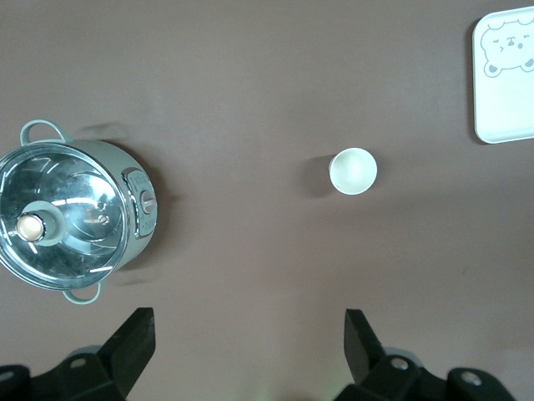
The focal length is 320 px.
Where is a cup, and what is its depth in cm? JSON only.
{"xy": [353, 169], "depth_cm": 56.5}
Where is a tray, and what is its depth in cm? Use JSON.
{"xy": [503, 35], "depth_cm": 56.2}
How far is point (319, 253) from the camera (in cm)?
64.6
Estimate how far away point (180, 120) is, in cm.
60.8
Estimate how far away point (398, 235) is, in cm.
63.4
